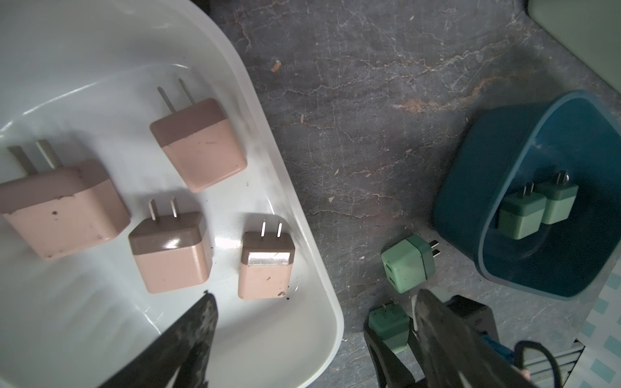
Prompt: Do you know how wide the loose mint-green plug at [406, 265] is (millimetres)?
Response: 54 mm

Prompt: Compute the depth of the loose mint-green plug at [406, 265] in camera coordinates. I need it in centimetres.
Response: 22.3 cm

